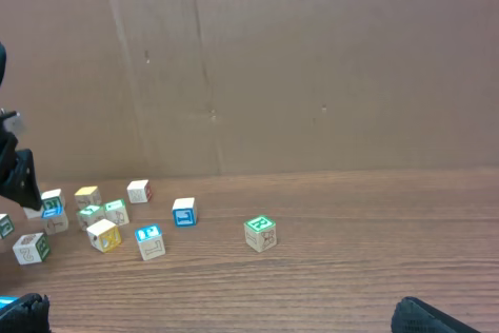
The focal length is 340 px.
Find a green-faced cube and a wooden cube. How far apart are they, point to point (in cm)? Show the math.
Green-faced cube: pixel (260, 227), depth ≈ 41.6 cm
Wooden cube: pixel (103, 231), depth ≈ 45.5 cm
Difference in the image plane ≈ 20.6 cm
Depth difference = 45.5 − 41.6 = 3.9 cm
Distance = √(difference in the image plane² + depth difference²) = √(20.6² + 3.9²) = 21.0 cm
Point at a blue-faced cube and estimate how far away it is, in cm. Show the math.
Position in the image: (147, 235)
Edges: (146, 227), (155, 257)
Size in the image = √((155 − 146)² + (257 − 227)²) = 31 px
Actual size ≈ 4.0 cm
Distance from the camera = focal length × actual size ÷ size in the image = 340 × 4.0 ÷ 31 = 43.9 cm
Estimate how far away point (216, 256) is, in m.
0.43
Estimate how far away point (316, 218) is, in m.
0.48
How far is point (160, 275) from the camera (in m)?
0.41
